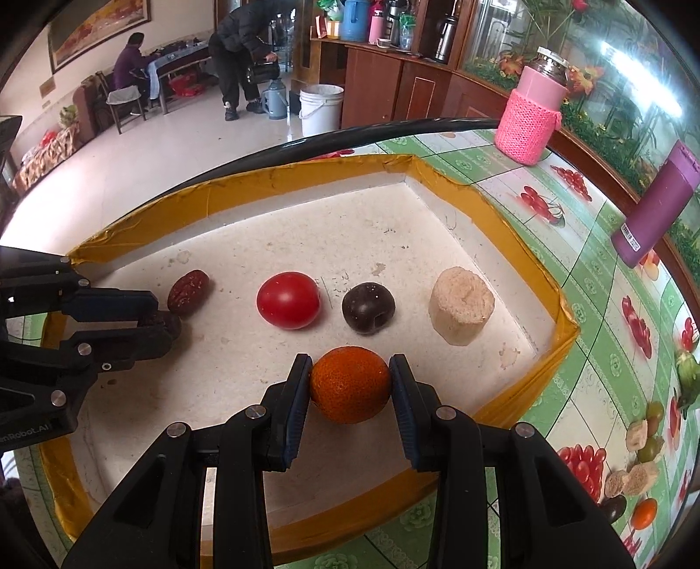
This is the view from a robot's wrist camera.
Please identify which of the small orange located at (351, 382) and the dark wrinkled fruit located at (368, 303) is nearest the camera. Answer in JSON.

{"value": "small orange"}

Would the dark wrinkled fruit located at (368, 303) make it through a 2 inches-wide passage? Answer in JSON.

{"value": true}

